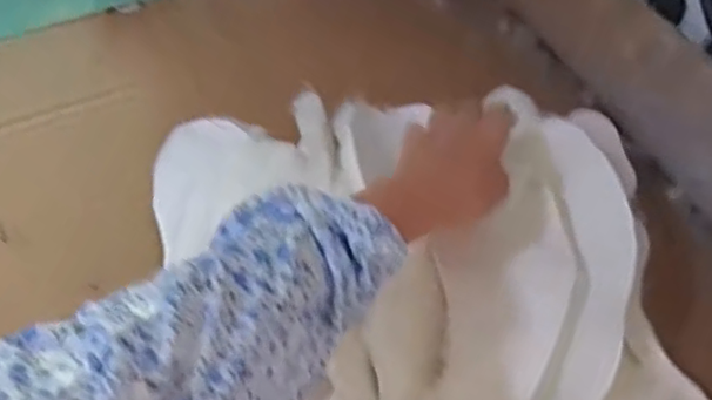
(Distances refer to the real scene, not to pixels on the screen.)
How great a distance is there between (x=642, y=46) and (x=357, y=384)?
349 mm

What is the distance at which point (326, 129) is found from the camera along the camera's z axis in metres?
0.59

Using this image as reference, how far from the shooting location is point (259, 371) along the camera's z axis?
0.977 feet

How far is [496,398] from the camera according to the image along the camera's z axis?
1.561ft

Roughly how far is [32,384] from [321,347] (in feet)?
0.52

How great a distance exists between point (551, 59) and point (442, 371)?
1.482 feet

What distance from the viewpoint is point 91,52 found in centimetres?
65.6

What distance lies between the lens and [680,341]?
0.64 meters

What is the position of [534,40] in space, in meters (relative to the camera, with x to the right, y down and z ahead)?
(0.179, -0.162, 0.817)

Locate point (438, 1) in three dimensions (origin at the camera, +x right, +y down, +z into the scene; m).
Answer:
(0.082, -0.205, 0.815)

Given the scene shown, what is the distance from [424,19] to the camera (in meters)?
0.79

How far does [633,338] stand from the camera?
1.827ft

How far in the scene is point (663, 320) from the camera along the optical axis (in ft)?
2.07

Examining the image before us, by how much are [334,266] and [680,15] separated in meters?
0.45

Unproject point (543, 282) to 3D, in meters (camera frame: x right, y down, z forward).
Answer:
(0.119, 0.055, 0.493)

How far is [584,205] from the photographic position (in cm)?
55.5
